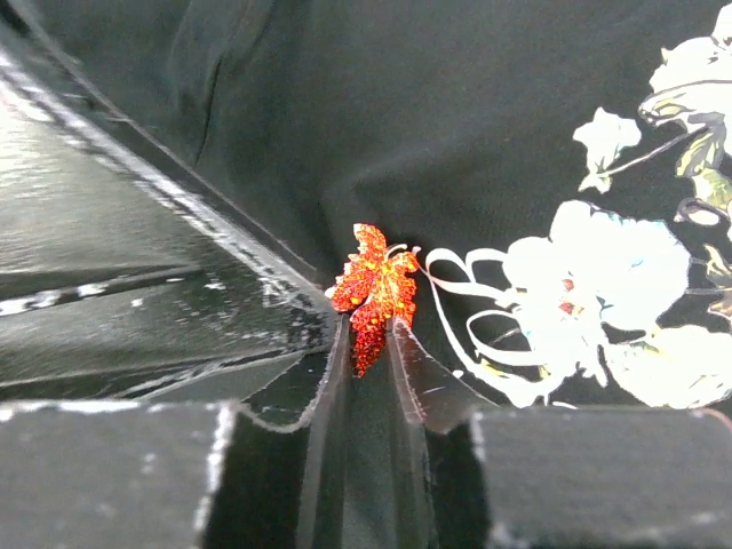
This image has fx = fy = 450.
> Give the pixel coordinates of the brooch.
(375, 292)
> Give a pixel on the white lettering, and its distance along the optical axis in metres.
I can't find the white lettering in this picture.
